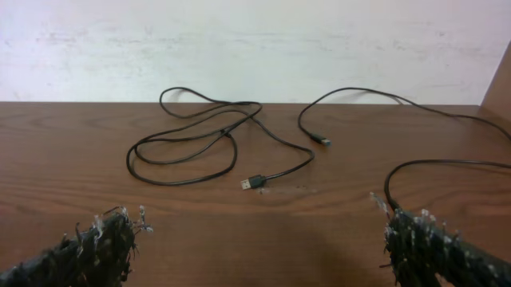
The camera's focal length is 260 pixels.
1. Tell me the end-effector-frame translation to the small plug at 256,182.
right 0.3 centimetres, then down 12.6 centimetres, then forward 22.9 centimetres
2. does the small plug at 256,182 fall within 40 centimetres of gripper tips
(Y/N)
Y
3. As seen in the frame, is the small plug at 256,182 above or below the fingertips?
above
